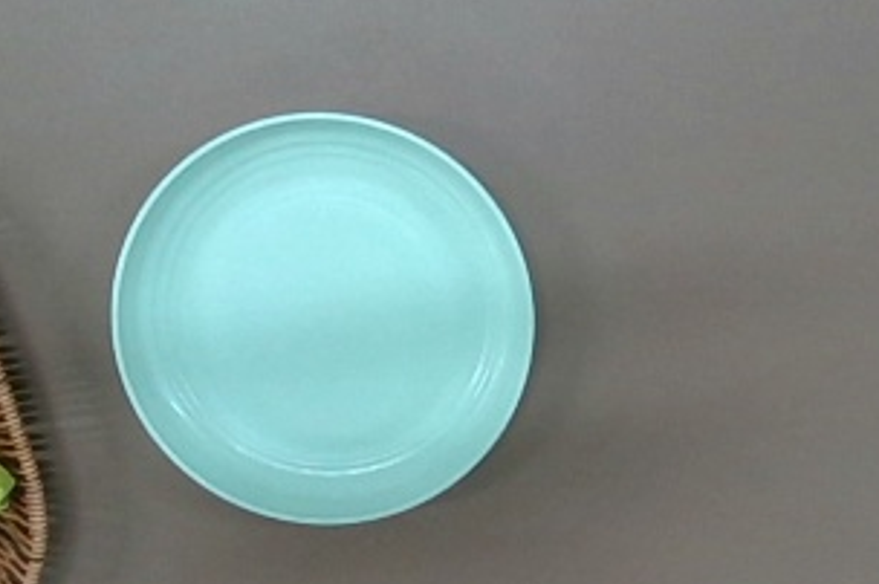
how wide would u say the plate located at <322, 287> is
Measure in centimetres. Around 19.7 centimetres
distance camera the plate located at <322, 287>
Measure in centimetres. Around 54.2 centimetres
